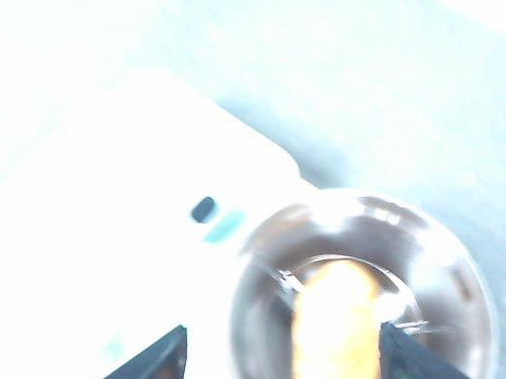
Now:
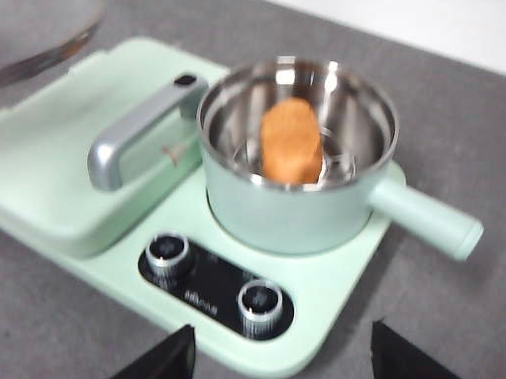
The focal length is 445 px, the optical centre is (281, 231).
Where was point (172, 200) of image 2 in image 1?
hidden
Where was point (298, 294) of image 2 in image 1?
out of view
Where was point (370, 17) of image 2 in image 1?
out of view
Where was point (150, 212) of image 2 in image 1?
hidden
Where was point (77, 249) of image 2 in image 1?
out of view
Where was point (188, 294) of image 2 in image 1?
out of view
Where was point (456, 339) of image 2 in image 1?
out of view
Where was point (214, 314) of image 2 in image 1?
out of view
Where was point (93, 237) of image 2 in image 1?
out of view
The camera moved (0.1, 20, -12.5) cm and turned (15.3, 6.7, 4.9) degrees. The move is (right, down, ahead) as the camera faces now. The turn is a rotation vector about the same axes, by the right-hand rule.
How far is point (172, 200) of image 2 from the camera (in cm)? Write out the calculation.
Match in image 1: hidden, so can't triangulate
Estimated depth ≈ 40.2 cm
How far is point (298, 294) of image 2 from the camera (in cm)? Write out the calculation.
Match in image 1: out of view, so can't triangulate
Estimated depth ≈ 35.0 cm
